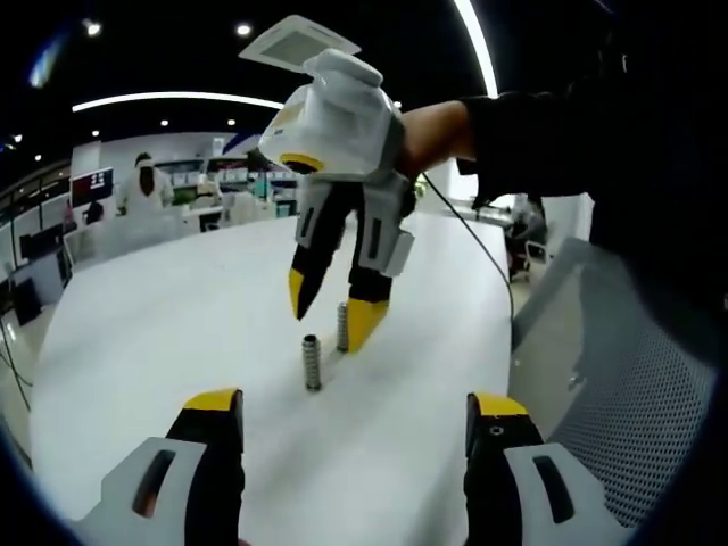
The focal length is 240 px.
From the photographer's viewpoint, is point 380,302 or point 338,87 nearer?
point 338,87

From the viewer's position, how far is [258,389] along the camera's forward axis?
195 mm

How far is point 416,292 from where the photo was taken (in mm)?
421

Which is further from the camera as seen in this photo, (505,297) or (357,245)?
(505,297)

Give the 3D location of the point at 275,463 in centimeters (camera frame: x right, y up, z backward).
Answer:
(-6.0, -12.8, -12.7)

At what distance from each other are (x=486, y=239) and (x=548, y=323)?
859 millimetres

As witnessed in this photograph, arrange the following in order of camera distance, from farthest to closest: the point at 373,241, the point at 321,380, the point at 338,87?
the point at 321,380 → the point at 373,241 → the point at 338,87

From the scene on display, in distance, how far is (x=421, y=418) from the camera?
0.18 m

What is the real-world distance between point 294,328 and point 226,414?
231 mm

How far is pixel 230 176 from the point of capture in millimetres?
4029

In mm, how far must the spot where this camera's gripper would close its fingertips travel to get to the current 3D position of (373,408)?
87

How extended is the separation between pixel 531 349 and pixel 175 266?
0.79m

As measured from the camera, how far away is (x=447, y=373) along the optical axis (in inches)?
8.97

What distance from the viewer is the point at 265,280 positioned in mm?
447

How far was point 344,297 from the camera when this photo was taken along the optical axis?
390 mm

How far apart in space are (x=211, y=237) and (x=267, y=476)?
39.81 inches

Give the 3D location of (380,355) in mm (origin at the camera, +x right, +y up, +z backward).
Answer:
(21, -81, -258)

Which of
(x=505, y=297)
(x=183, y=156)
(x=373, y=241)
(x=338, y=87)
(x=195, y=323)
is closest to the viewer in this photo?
(x=338, y=87)

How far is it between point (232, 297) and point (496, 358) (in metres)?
0.41

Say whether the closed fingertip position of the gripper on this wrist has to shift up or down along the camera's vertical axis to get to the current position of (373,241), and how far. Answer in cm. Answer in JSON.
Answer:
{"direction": "up", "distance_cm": 8.5}

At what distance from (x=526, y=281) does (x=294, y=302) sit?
3537 mm

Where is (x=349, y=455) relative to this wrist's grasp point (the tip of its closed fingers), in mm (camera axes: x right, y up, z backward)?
(-12, -67, -26)

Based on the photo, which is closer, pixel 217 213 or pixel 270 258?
pixel 270 258

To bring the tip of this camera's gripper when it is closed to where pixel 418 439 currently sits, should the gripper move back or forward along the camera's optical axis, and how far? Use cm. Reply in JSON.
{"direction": "forward", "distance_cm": 3.9}

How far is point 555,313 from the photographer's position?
0.25 meters

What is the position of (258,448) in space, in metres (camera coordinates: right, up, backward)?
(-0.076, -0.124, -0.137)

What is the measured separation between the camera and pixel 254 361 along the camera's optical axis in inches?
9.11
